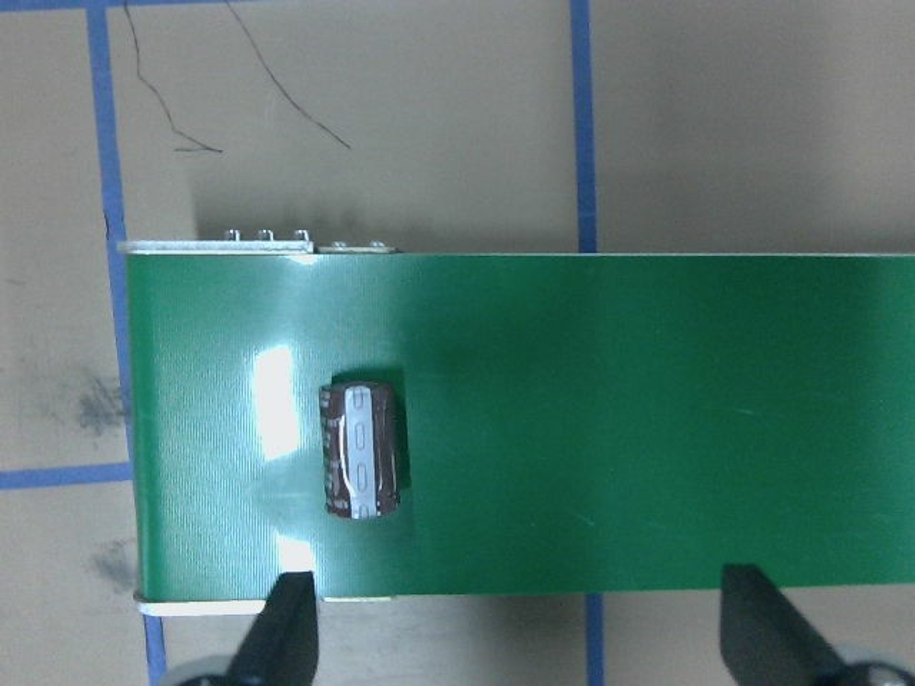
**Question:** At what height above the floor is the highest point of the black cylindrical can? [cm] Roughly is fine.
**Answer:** 8 centimeters.

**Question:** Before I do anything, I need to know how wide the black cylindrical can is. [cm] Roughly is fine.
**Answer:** 3 centimeters.

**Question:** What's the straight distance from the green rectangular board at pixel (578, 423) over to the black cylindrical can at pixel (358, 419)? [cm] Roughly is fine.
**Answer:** 10 centimeters.

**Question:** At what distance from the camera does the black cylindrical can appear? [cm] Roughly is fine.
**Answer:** 28 centimeters.

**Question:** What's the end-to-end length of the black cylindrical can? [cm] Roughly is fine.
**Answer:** 6 centimeters.

